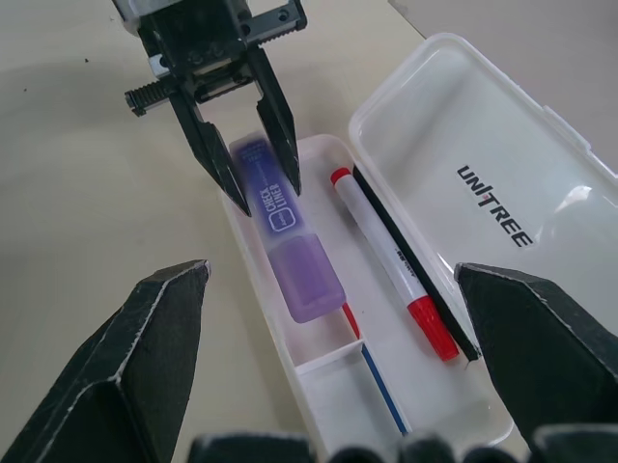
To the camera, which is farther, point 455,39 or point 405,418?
point 455,39

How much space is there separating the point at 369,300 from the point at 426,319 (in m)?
0.031

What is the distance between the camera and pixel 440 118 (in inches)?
8.44

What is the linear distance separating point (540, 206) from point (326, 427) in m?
0.142

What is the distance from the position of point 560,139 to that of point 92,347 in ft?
0.649

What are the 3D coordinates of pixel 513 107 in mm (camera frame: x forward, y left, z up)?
(188, -103, 63)

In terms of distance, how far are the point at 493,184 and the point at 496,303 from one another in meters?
0.127

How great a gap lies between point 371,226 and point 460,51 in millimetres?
109

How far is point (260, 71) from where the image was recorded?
0.188 m

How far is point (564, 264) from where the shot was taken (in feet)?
0.550

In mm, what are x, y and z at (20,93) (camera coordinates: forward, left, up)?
(294, 225, 111)

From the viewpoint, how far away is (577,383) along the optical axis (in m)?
0.063

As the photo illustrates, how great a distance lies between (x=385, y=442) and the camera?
0.562 feet

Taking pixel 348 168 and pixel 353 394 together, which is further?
pixel 348 168

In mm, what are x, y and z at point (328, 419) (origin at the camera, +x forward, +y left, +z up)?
(176, -10, -86)

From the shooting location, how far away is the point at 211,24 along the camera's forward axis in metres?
0.167

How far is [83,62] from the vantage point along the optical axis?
1.039 feet

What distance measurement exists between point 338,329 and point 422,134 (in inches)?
4.76

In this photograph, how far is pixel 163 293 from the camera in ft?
0.242

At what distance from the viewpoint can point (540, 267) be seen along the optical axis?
0.174m

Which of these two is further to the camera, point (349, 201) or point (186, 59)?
point (349, 201)
